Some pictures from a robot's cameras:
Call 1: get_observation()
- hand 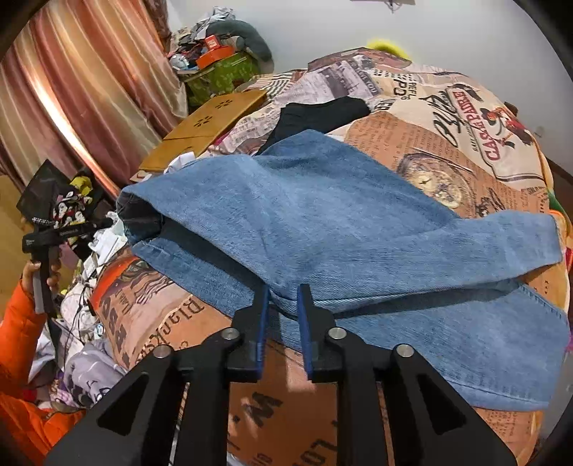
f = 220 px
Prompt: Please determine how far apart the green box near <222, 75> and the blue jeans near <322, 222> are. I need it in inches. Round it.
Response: 62 inches

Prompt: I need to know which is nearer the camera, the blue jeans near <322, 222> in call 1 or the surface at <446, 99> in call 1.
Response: the blue jeans near <322, 222> in call 1

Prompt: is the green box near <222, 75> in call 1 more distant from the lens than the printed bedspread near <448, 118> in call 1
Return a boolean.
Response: true

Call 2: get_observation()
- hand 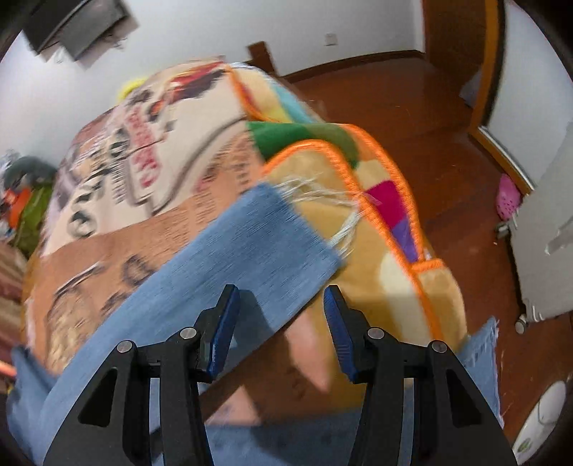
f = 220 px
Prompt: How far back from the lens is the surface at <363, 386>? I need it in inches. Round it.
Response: 4 inches

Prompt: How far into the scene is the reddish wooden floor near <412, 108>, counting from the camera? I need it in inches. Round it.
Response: 34 inches

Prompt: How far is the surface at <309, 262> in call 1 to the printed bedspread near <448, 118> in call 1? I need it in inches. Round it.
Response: 17 inches

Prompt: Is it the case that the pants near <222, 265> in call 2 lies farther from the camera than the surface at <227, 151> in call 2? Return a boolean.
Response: false

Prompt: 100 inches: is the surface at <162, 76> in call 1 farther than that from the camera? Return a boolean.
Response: false

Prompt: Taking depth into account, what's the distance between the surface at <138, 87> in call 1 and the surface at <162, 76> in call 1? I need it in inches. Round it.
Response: 8 inches

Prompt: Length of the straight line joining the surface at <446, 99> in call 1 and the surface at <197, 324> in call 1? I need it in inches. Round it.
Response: 26 inches

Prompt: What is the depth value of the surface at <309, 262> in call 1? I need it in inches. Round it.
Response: 5 inches

